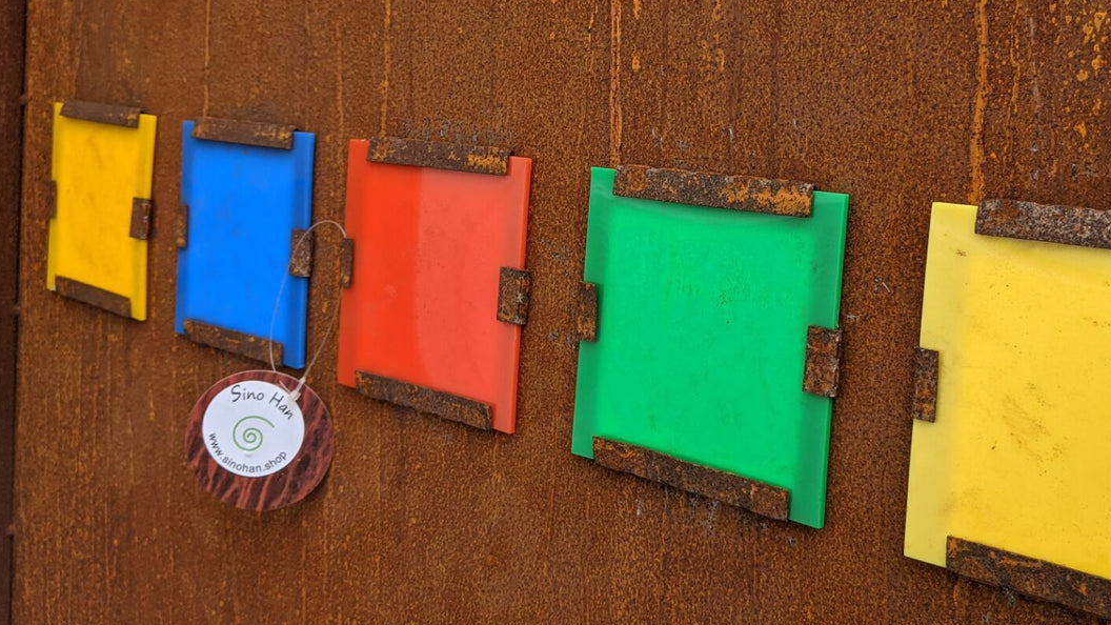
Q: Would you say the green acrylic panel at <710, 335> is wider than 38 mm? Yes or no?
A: yes
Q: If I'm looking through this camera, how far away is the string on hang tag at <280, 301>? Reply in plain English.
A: It's roughly 503 mm from the lens.
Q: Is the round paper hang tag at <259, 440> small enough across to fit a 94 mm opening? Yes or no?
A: yes
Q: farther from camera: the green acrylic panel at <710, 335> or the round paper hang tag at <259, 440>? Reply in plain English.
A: It would be the round paper hang tag.
